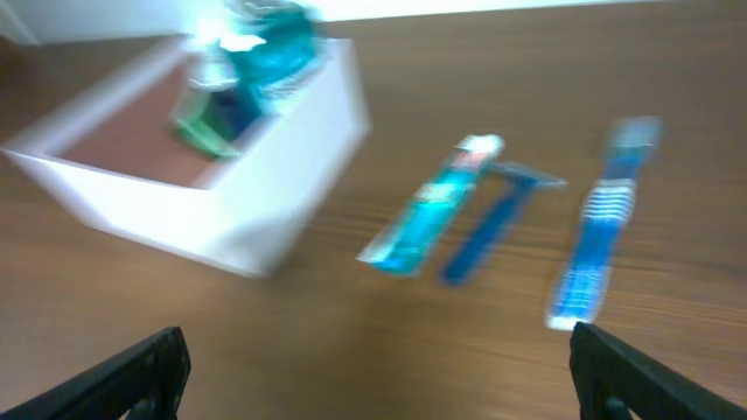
Question: distance camera the teal toothpaste tube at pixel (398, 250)
A) 0.175 m
B) 0.279 m
Answer: B) 0.279 m

Question: is it lined up with the teal toothpaste tube within 0.03 m or not
A) Yes
B) No
Answer: B) No

